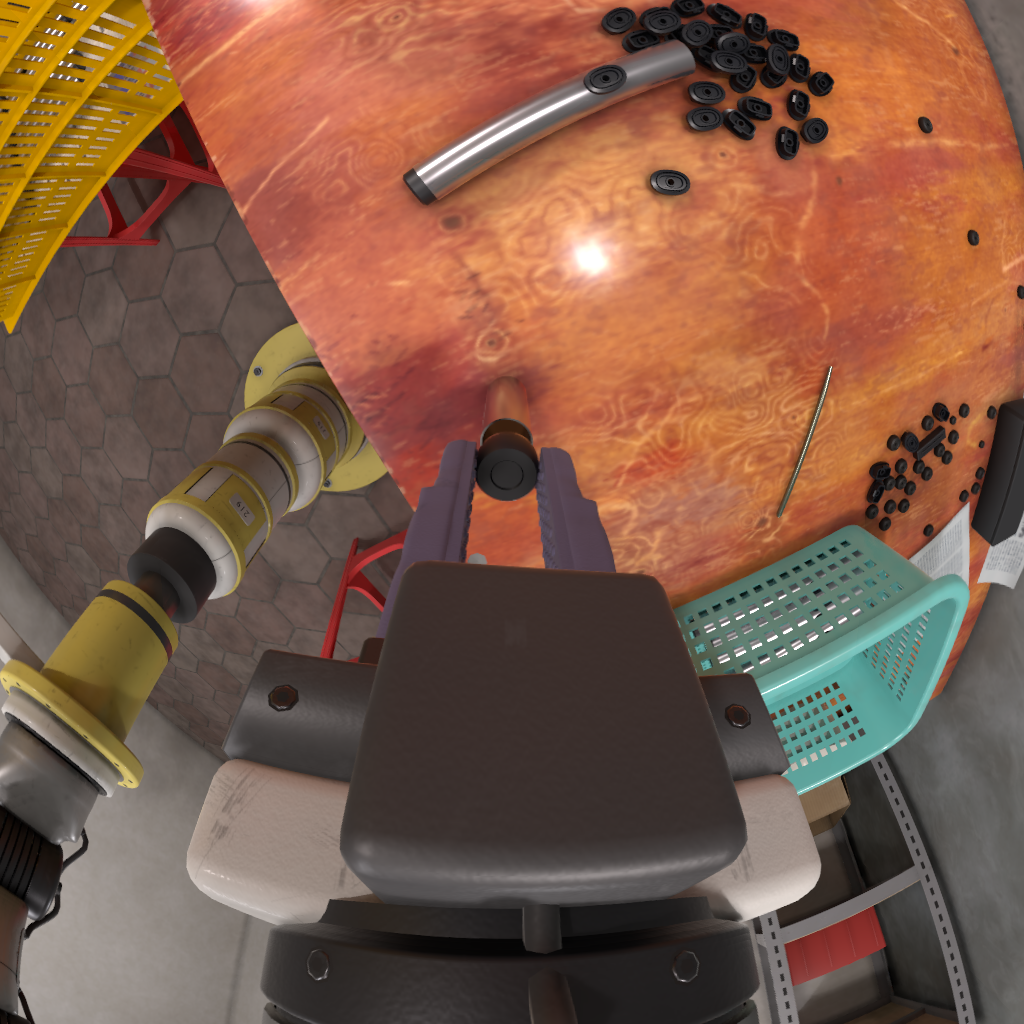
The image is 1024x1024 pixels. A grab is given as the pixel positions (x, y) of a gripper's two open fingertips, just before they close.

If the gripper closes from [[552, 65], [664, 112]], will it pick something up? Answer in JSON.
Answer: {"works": true}

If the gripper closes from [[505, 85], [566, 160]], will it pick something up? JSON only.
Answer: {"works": true}

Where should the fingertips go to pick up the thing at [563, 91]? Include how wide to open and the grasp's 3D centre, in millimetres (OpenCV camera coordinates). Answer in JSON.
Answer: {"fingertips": [[527, 83], [575, 146]], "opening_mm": 44, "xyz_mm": [20, -197, 161]}

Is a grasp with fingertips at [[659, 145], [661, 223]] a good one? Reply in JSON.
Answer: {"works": true}

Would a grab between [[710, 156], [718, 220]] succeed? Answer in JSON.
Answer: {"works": false, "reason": "misses"}

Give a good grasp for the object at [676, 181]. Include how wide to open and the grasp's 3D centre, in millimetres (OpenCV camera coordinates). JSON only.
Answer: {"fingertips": [[663, 153], [670, 215]], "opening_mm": 36, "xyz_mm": [81, -172, 182]}

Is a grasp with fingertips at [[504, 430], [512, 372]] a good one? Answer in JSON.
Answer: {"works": true}

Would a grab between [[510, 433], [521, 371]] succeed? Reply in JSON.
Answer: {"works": true}

